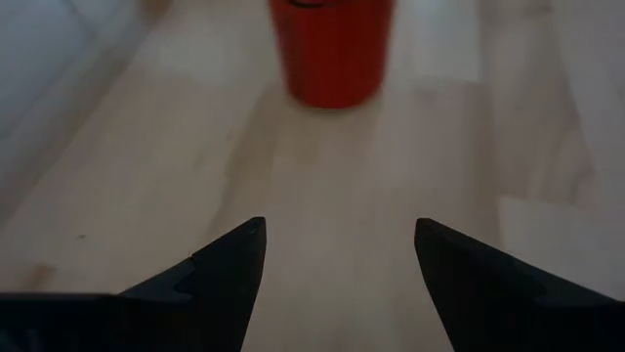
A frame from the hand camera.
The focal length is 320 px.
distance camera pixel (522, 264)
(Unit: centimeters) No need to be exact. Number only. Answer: 7
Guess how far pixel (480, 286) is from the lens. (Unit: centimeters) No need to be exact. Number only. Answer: 7
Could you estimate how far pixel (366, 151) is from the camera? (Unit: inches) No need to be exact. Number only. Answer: 7
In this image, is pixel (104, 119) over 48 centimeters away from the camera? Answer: No
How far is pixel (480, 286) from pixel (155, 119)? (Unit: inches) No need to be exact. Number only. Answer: 8
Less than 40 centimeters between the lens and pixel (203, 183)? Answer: Yes
